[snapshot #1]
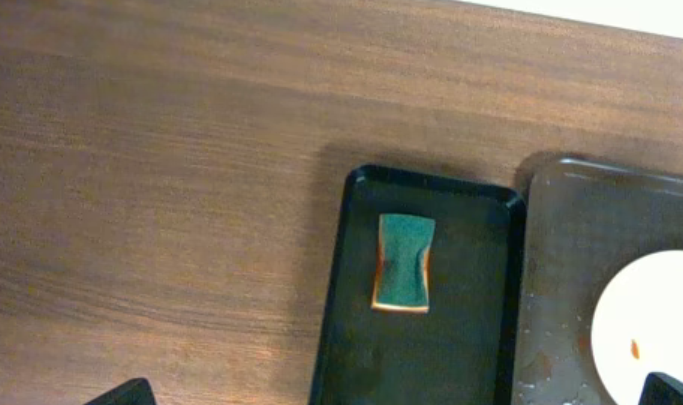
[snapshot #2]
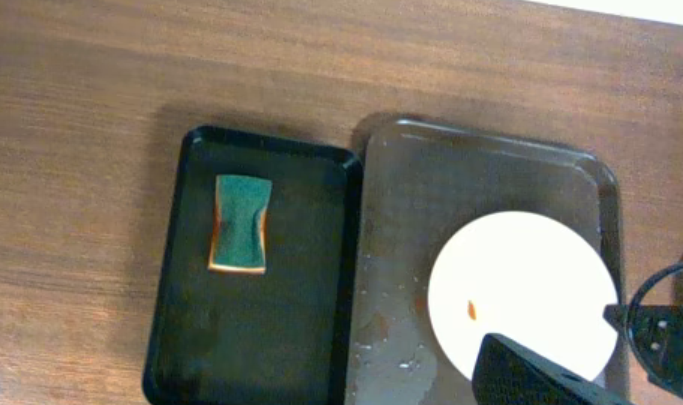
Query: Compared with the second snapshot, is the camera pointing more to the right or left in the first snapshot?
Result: Left.
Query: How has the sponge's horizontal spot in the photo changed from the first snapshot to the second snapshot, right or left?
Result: Left.
